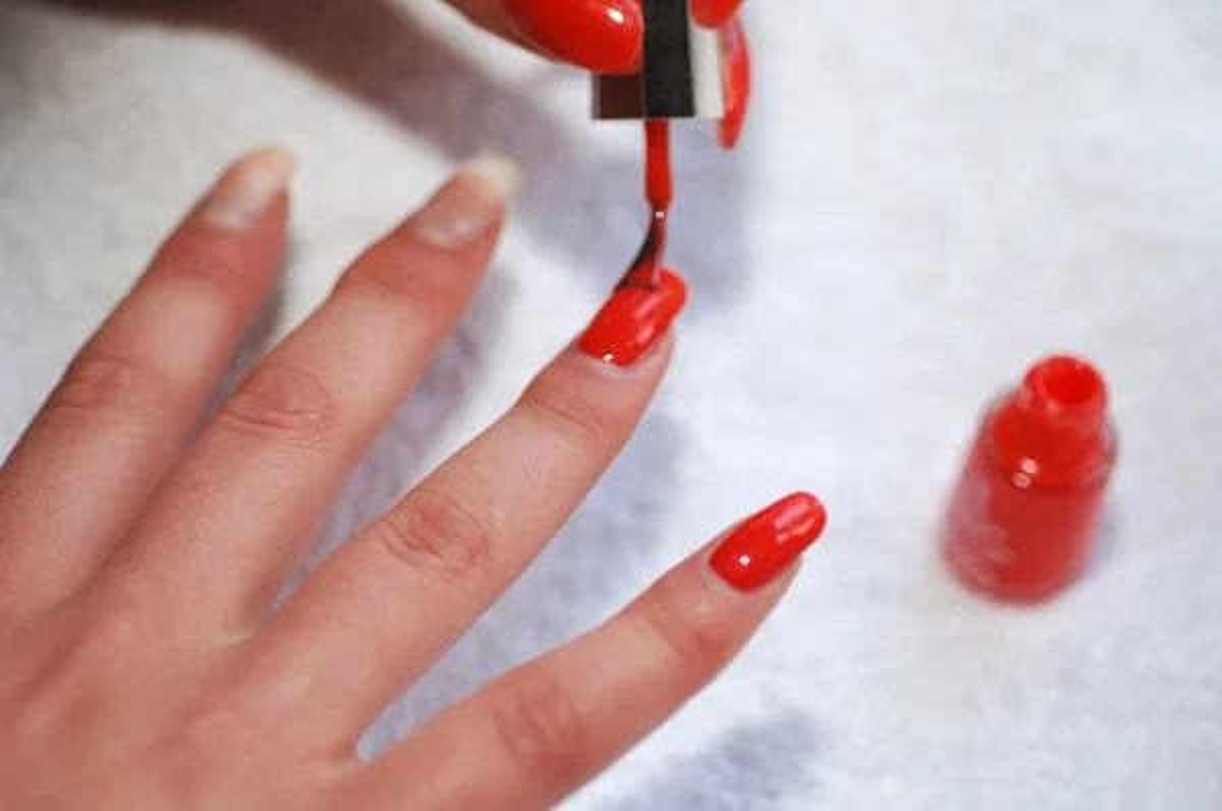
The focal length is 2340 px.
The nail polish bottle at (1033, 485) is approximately 2.4 cm in width.
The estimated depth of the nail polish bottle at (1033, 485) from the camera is 39.5 cm.
